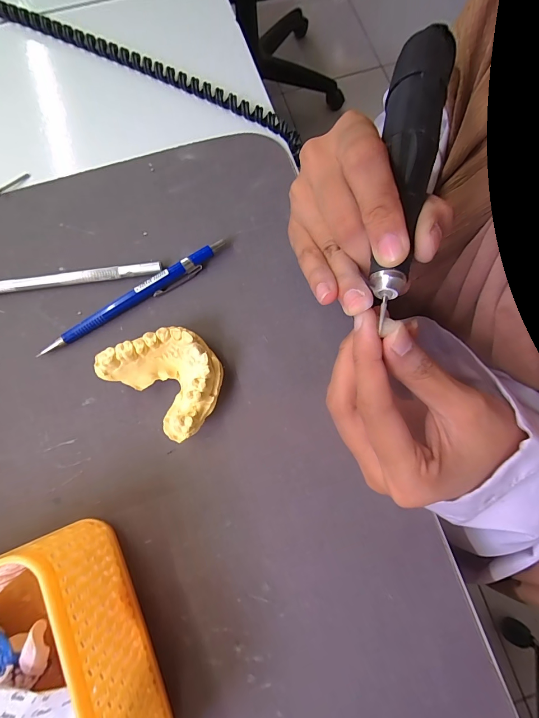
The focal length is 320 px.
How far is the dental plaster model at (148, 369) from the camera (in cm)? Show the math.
Endpoints: (105, 348), (199, 430)
Real size ≈ 7.5 cm
Apparent size = √((199 - 105)² + (430 - 348)²) = 125 px
Depth = focal length · real size / apparent size = 320 · 7.5 / 125 = 19.2 cm
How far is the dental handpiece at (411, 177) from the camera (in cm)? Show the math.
Endpoints: (431, 24), (380, 300)
Real size ≈ 13.4 cm
Apparent size = √((431 - 380)² + (300 - 24)²) = 281 px
Depth = focal length · real size / apparent size = 320 · 13.4 / 281 = 15.3 cm
